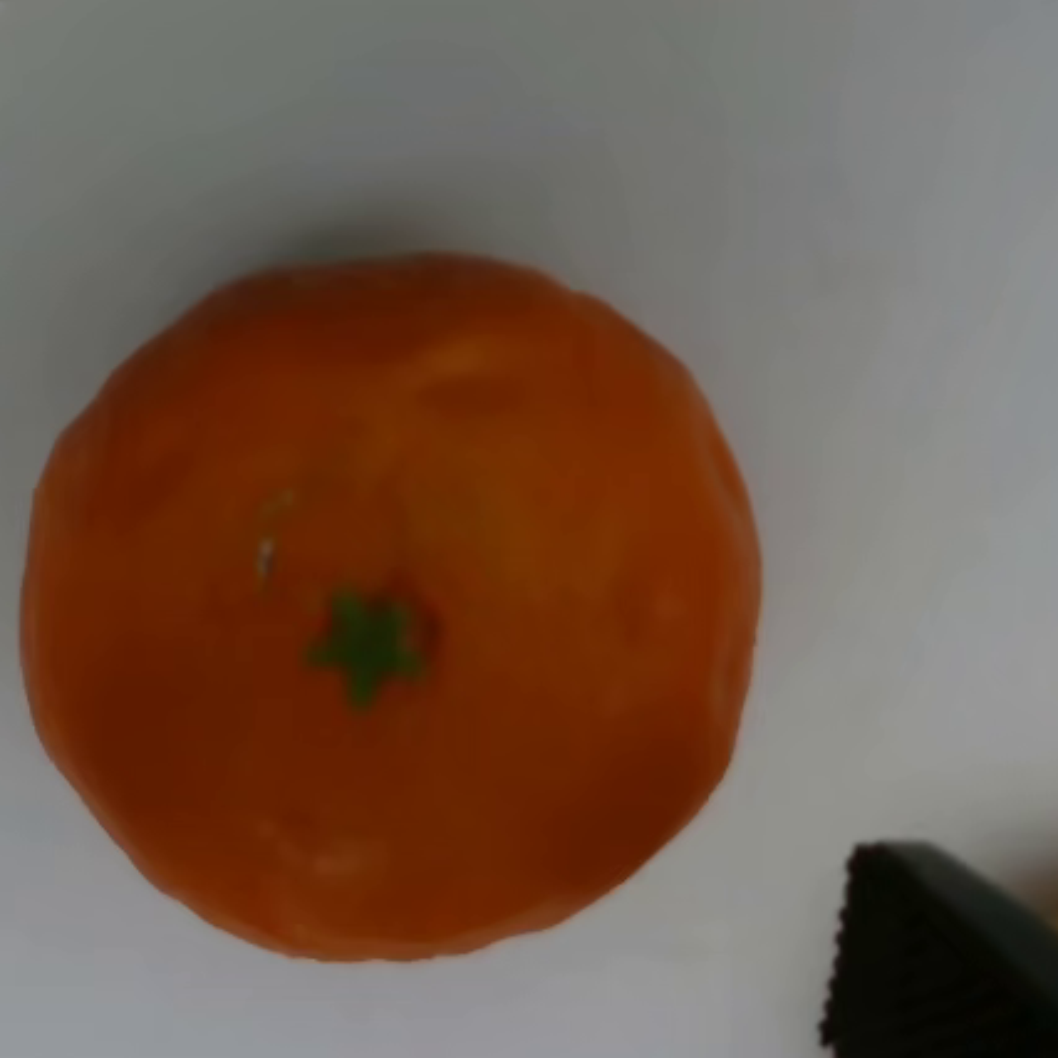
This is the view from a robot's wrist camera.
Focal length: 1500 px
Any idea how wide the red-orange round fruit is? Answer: Around 7.6 centimetres.
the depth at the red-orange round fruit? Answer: Around 14.2 centimetres.
